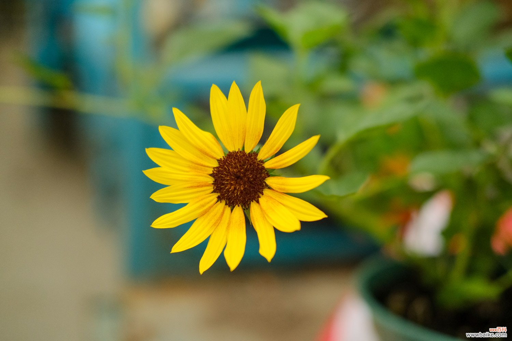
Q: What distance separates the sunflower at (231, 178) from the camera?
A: About 12.6 in.
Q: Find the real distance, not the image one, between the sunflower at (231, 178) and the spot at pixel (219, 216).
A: Approximately 0.9 in.
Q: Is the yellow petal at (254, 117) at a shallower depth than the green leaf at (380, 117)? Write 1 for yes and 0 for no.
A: 1
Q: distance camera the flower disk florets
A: The depth is 12.5 in.
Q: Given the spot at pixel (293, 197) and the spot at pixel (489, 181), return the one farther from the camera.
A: The spot at pixel (489, 181).
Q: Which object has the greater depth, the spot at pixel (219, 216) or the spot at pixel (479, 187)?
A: It would be the spot at pixel (479, 187).
